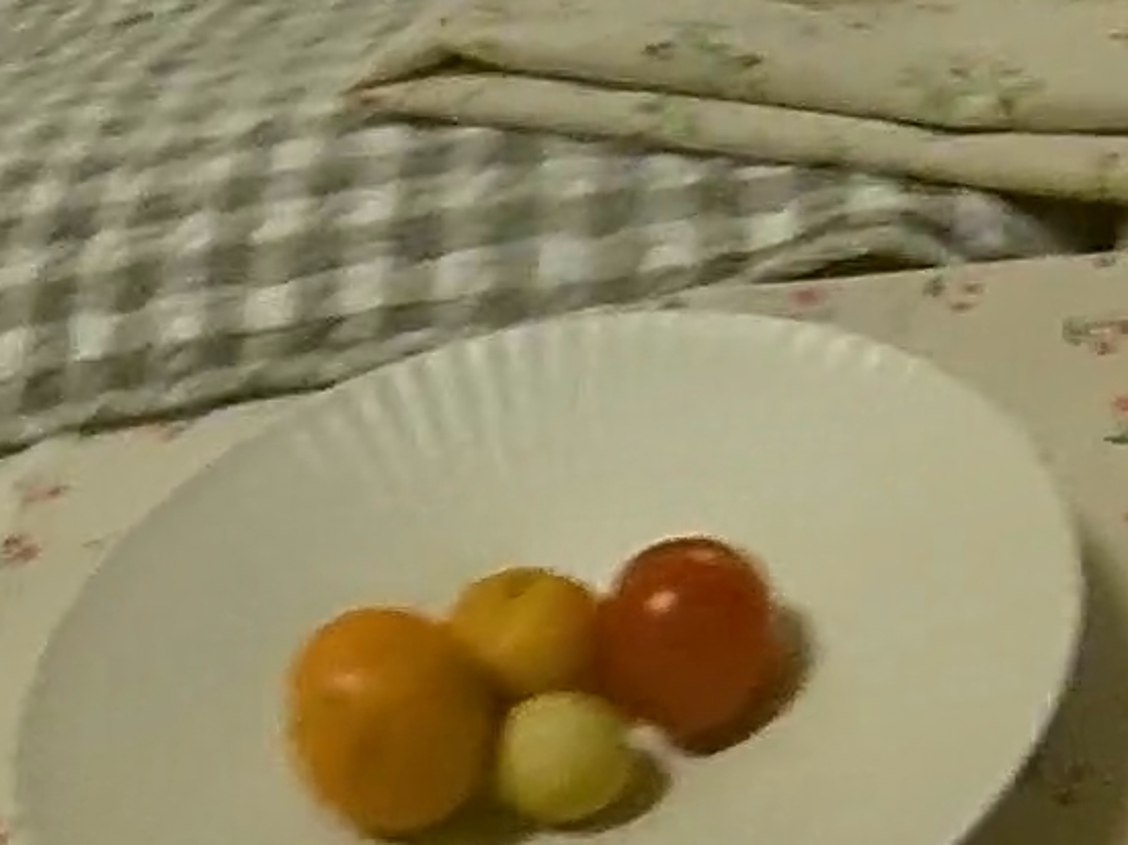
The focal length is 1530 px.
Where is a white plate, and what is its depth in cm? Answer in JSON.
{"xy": [899, 513], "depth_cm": 30.9}
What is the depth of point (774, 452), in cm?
33.9
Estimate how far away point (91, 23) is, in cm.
72.0
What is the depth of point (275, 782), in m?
0.31
